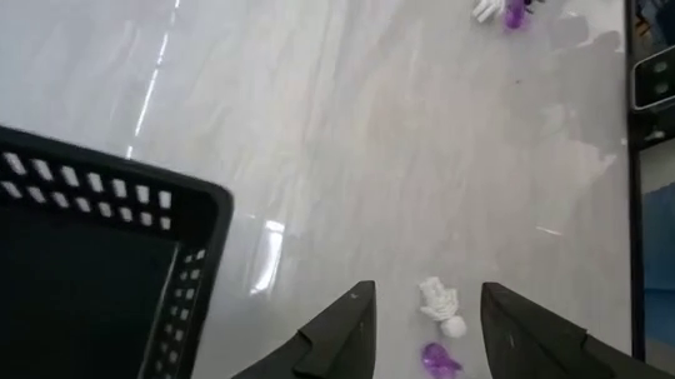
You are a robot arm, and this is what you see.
Query: Scanning sideways across the image, starting from which edge, right or left, would the black basket seen at (91, 288) turn up later?
Result: Right.
Query: Which side should I shove the black basket seen at (91, 288) from, left or right, so it slides out of the frame across the closer side edge?
Result: Right.
